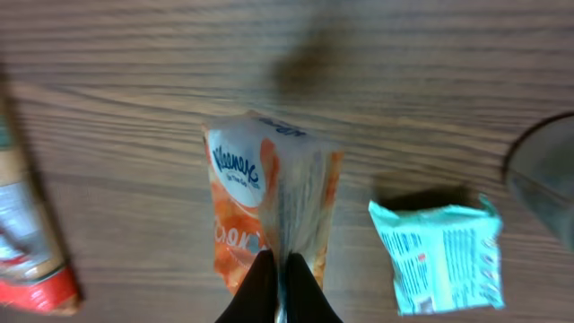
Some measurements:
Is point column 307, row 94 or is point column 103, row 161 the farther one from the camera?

Point column 103, row 161.

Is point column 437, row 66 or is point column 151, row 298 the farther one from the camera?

Point column 151, row 298.

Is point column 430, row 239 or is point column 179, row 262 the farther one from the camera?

Point column 179, row 262.

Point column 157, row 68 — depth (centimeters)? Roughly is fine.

Approx. 19 centimetres.

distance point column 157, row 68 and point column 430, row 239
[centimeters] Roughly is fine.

Approx. 21 centimetres.

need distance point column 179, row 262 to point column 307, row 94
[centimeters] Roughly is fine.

Approx. 19 centimetres.

